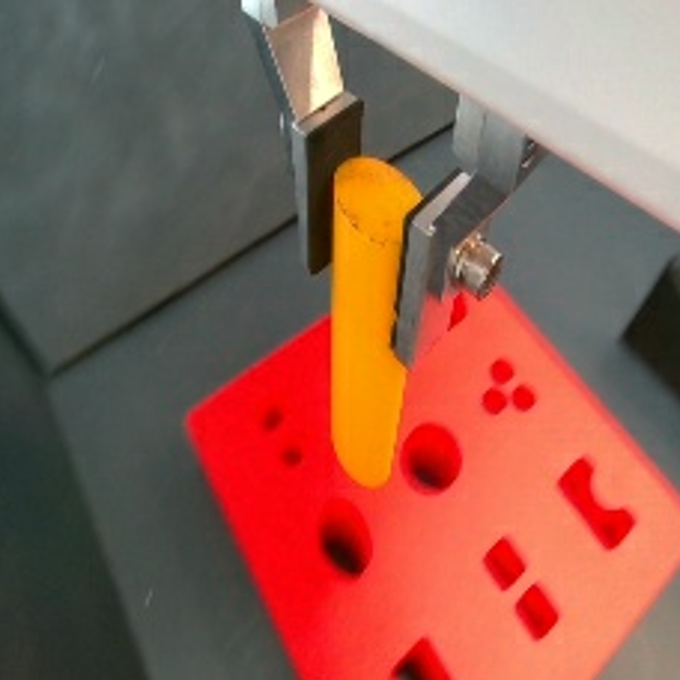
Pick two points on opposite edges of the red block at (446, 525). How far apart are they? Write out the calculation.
Actual size: about 23.2 cm
Endpoints: (284, 637), (608, 414)
Size in the image = sqrt((608 - 284)^2 + (637 - 414)^2) = 393 px
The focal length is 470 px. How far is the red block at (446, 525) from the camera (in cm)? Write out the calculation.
Depth = focal length * actual size / size in the image = 470 * 23.2 / 393 = 27.7 cm
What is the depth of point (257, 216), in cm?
42.5
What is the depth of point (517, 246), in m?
0.44
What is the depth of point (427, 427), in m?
0.30
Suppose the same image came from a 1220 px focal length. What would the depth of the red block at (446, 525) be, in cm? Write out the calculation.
Depth = focal length * actual size / size in the image = 1220 * 23.2 / 393 = 72.0 cm
